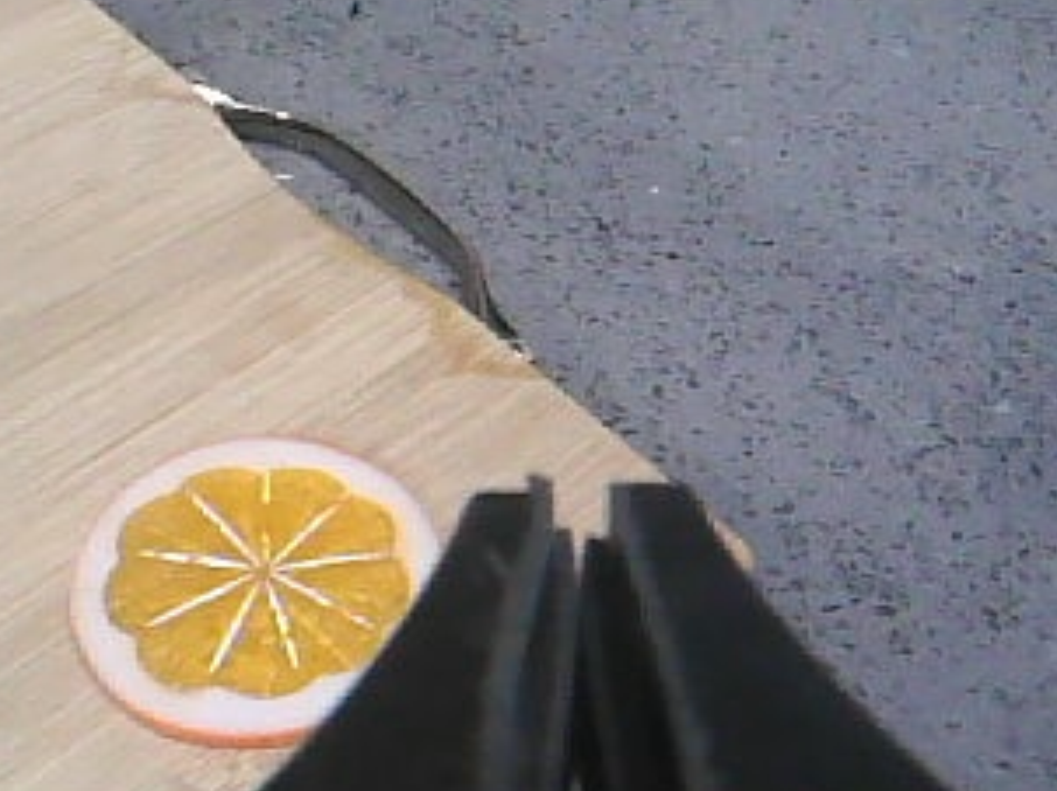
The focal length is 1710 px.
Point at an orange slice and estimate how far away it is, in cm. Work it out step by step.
Position in the image: (250, 575)
Edge pixels: (140, 718), (339, 452)
Apparent size = √((339 - 140)² + (718 - 452)²) = 332 px
Real size ≈ 5.6 cm
Distance = focal length · real size / apparent size = 1710 · 5.6 / 332 = 28.8 cm
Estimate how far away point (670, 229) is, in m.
0.38
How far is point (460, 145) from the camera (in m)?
0.39
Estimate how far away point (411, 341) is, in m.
0.32
